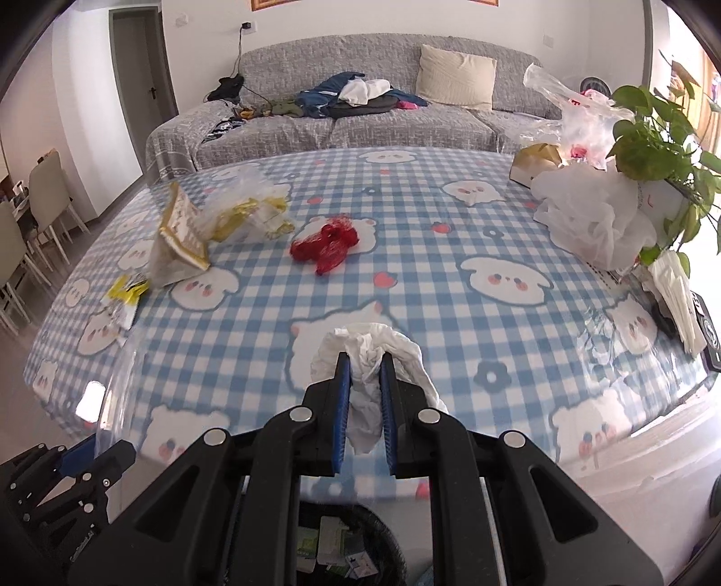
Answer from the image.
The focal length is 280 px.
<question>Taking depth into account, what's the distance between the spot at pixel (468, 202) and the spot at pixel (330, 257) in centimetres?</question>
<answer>23.4 cm</answer>
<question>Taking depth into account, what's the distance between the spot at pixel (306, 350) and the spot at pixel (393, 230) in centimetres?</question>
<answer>18.4 cm</answer>
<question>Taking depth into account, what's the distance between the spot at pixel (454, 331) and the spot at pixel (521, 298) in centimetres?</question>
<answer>8.8 cm</answer>
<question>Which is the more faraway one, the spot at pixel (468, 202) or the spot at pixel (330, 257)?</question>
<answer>the spot at pixel (468, 202)</answer>
